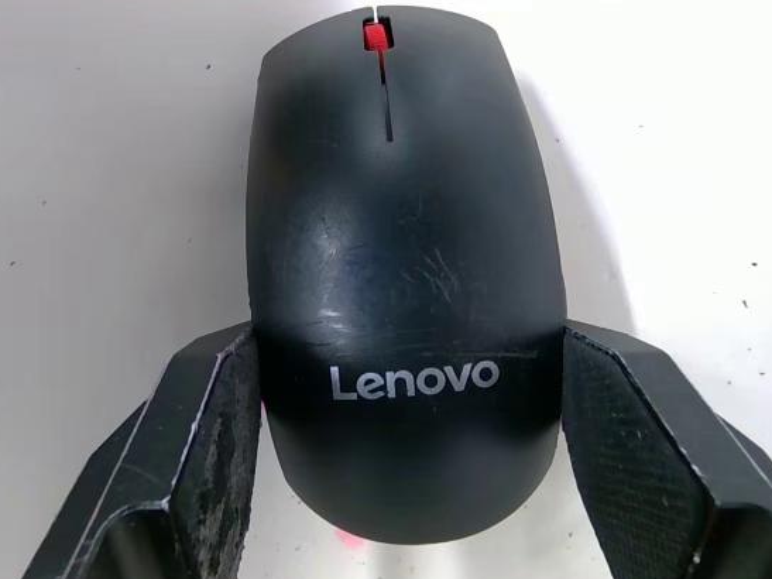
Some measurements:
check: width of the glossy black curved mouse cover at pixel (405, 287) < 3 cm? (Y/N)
N
